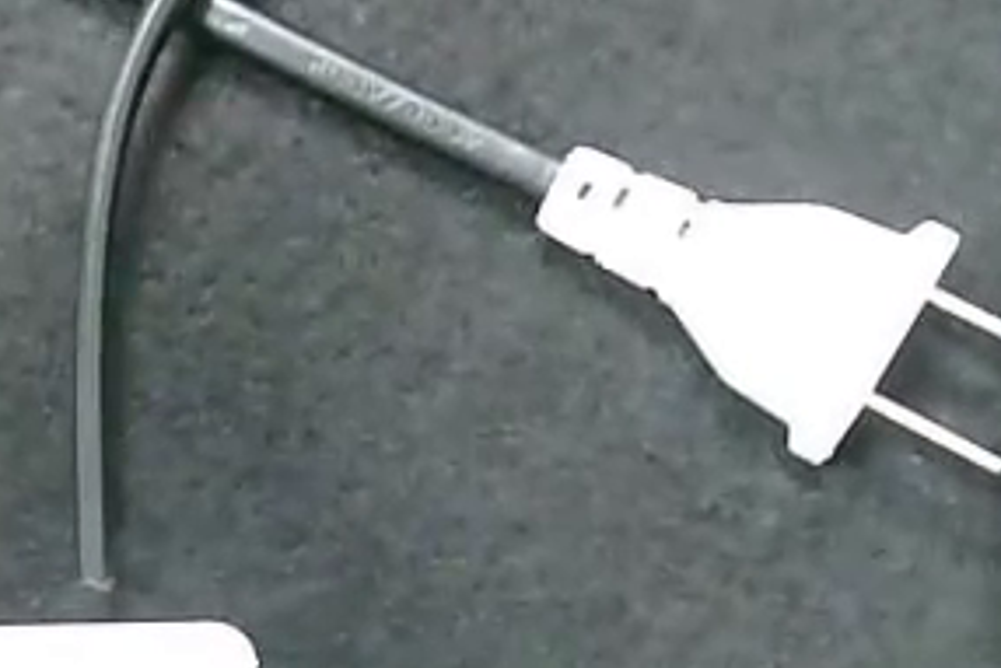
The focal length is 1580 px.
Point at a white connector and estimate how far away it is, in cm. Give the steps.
Location: (799, 299)
Edges: (758, 405), (801, 203)
Size in pixels = √((801 - 758)² + (405 - 203)²) = 207 px
Actual size ≈ 2.0 cm
Distance = focal length × actual size / size in pixels = 1580 × 2.0 / 207 = 15.3 cm
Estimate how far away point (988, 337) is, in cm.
16.6
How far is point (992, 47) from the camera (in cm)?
17.0
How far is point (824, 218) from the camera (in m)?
0.157
